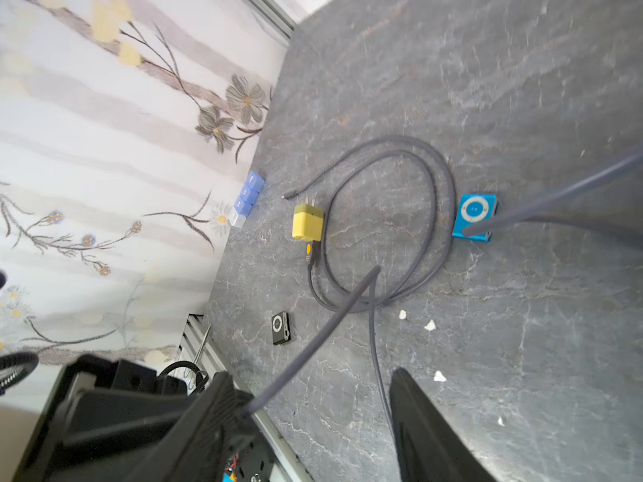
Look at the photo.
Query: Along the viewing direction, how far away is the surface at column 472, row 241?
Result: 26.1 centimeters
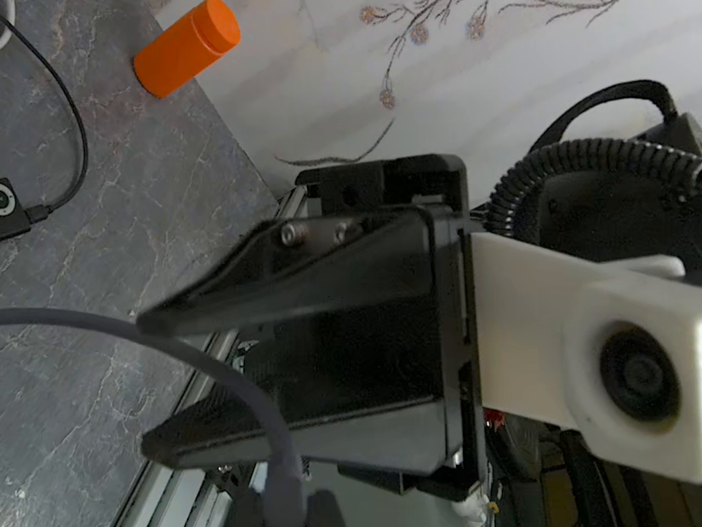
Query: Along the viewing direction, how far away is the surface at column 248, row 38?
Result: 72.8 centimeters
